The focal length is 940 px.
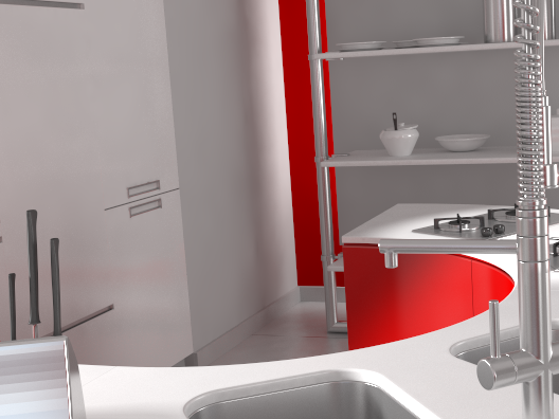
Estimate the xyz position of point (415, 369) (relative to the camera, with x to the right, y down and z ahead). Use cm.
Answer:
(22, 26, 150)

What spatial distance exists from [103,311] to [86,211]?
42 centimetres

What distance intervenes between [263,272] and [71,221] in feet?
5.73

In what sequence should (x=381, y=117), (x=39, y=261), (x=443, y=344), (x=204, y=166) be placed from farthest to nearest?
(x=381, y=117) > (x=204, y=166) > (x=39, y=261) > (x=443, y=344)

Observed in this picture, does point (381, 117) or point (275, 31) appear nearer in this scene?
point (381, 117)

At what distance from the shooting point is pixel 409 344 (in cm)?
164

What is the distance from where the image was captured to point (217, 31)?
4.67 meters

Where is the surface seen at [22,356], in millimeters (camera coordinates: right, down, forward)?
(-312, 179, 1187)

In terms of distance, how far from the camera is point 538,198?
1.15 m

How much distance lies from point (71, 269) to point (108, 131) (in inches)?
22.9

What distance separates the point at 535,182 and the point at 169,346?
3244 mm

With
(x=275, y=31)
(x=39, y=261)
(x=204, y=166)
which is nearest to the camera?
(x=39, y=261)

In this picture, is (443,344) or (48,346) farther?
(443,344)

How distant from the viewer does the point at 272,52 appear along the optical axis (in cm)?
529

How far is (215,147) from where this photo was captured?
4.64m

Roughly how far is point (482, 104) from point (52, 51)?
87.3 inches

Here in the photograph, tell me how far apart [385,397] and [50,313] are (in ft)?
7.27

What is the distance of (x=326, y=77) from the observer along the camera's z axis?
5324 mm

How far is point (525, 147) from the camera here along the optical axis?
1.14 meters

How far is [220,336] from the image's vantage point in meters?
4.65

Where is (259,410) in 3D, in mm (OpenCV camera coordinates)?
(-30, 320, 1512)

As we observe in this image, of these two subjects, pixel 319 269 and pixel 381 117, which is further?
pixel 319 269

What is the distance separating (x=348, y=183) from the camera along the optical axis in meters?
5.06
